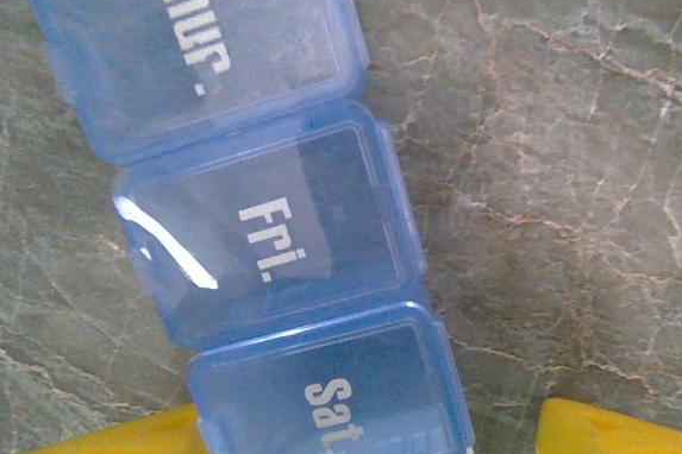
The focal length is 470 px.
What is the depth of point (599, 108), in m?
0.080
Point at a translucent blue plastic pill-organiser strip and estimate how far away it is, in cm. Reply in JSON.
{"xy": [212, 79], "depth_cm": 6.0}
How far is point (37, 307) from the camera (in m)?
0.093
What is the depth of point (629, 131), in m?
0.081
